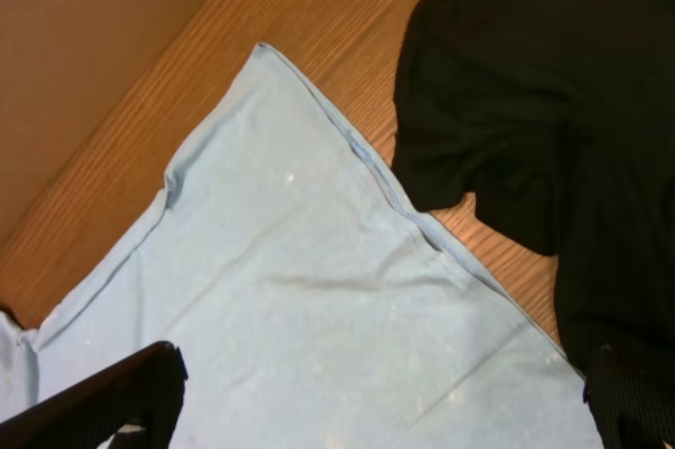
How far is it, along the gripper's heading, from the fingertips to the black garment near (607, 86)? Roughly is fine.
The black garment near (607, 86) is 0.29 metres ahead.
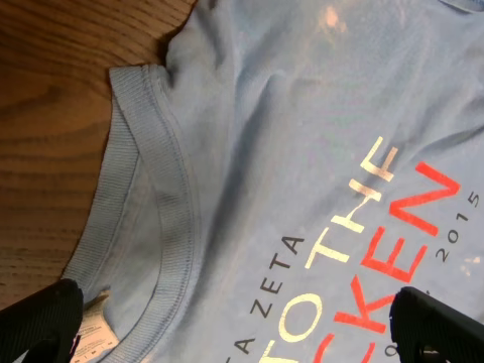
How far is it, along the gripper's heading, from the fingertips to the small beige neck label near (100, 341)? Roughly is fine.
The small beige neck label near (100, 341) is 0.05 metres ahead.
